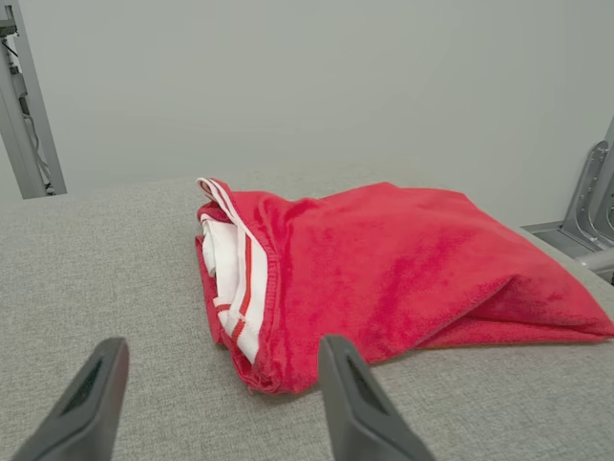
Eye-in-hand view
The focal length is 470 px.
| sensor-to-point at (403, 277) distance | 0.260m |
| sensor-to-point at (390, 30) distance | 0.794m |
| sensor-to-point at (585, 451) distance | 0.209m |
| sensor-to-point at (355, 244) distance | 0.276m |
